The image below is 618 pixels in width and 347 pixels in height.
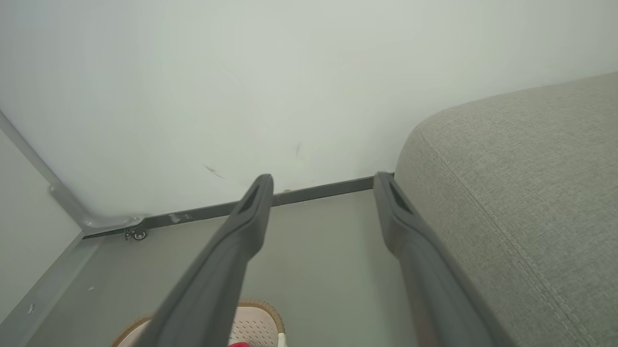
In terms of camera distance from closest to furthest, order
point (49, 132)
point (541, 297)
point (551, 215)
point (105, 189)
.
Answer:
1. point (541, 297)
2. point (551, 215)
3. point (49, 132)
4. point (105, 189)

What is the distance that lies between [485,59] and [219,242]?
2.422 feet

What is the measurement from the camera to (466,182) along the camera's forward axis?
10.61 inches

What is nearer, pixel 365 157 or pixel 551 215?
pixel 551 215

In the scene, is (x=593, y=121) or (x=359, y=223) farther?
(x=359, y=223)

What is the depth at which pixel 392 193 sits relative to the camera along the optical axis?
95 millimetres

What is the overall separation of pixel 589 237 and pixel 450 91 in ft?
1.802

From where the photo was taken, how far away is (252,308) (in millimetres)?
414

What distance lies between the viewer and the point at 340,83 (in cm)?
63.2

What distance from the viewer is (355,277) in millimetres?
575

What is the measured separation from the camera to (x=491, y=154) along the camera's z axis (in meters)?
0.269

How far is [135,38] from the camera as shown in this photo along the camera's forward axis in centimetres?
58.3

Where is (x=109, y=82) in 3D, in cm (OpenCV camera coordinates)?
(-49.3, -22.6, 63.4)

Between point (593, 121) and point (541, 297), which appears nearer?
point (541, 297)

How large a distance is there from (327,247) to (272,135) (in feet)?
1.106

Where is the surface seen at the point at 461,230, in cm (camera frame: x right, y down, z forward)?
(15.8, 5.9, 25.6)

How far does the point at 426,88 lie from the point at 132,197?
36.61 inches

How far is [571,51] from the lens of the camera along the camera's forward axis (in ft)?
1.891

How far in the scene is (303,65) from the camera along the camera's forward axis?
611 millimetres

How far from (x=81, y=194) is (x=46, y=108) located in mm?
287

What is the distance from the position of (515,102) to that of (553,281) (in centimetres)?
25.7

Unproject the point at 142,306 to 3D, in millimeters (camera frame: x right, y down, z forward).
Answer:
(-432, 344, 625)

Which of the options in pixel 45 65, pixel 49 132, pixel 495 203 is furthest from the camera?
pixel 49 132
